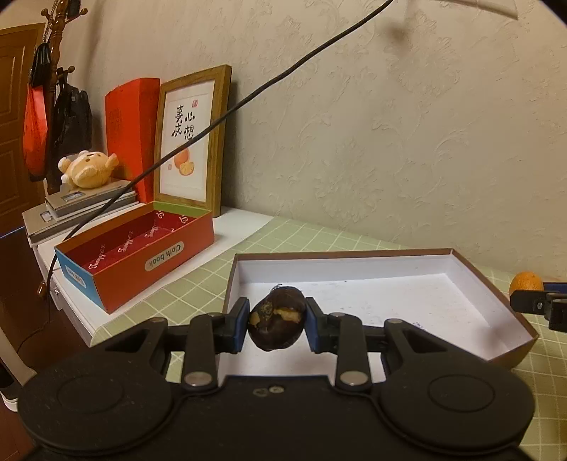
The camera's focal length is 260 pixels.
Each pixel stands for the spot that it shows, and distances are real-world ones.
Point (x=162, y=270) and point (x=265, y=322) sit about 29.0 centimeters from each other.
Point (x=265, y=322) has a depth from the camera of 12.3 centimeters.
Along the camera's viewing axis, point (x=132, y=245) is 45.5 centimeters out.
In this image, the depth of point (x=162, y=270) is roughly 36.3 centimeters.
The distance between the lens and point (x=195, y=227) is 41.2 centimeters.
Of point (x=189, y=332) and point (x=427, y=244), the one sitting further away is point (x=427, y=244).
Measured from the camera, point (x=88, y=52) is 81.1 centimeters away.
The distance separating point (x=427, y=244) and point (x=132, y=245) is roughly 56.7 centimeters.
